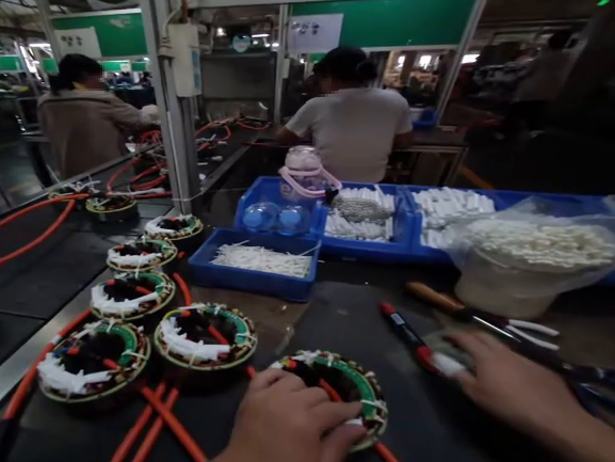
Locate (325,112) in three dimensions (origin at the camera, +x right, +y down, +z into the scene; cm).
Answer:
(5.4, -59.6, 131.9)

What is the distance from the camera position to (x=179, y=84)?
0.53 meters

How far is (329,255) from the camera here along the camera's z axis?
2.087ft

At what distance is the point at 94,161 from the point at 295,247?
1.45 meters

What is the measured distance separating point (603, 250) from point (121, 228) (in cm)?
81.6

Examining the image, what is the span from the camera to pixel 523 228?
1.635ft

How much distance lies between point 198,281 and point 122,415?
9.87 inches

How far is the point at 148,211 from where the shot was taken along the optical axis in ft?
2.67

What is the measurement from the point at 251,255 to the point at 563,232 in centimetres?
41.4

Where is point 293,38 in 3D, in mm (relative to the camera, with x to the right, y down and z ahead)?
(-86, -1331, 1760)

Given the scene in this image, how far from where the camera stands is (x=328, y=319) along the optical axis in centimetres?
50.3

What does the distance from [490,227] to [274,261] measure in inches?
12.29

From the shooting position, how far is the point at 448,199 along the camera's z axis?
0.71 metres

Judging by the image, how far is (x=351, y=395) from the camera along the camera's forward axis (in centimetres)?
37.1

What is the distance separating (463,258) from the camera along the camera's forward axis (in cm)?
57.1

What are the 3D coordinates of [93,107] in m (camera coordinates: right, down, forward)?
(-0.981, -0.757, 1.358)

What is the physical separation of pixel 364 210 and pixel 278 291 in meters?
0.34

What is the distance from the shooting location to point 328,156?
1410 millimetres
